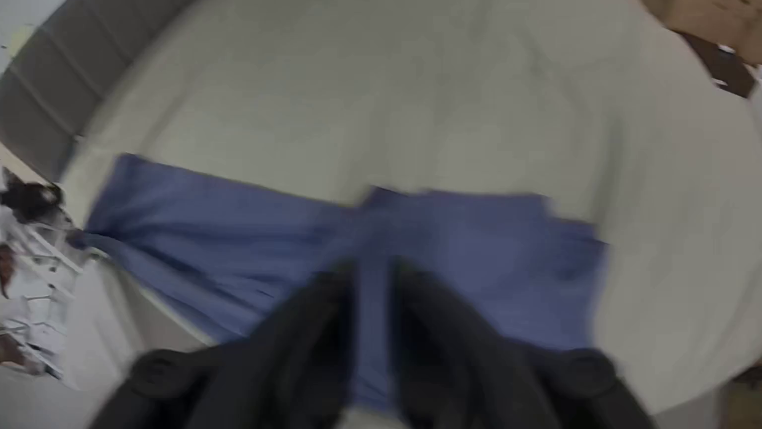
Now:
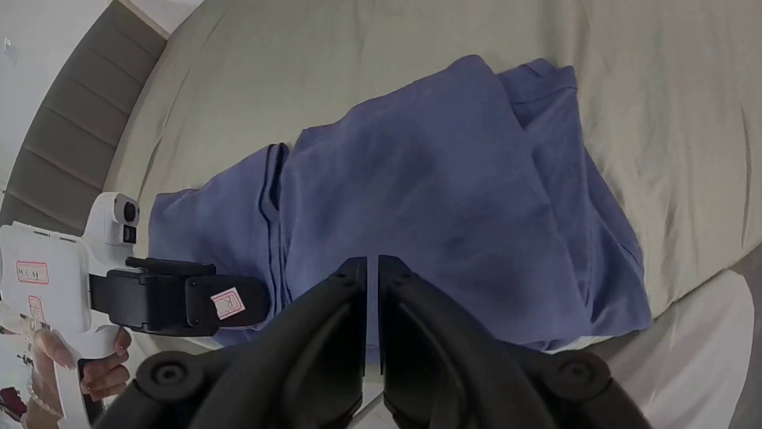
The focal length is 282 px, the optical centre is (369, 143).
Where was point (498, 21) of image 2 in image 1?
[565, 163]
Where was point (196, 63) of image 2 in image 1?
[247, 25]
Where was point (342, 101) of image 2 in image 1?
[403, 171]
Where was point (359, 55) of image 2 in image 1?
[433, 129]
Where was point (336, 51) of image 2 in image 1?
[410, 110]
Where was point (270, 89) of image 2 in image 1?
[327, 111]
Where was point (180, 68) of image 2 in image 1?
[227, 19]
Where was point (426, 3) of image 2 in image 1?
[510, 107]
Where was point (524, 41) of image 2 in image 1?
[579, 194]
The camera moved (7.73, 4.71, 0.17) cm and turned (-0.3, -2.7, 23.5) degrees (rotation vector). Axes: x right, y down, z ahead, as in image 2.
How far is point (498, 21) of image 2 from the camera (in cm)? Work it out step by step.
Same point in image 1: (565, 163)
Lens distortion: too large to triangulate
Estimated depth ≈ 22.1 cm
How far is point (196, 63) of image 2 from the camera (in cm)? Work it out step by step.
Same point in image 1: (247, 25)
Lens distortion: too large to triangulate
Estimated depth ≈ 55.8 cm
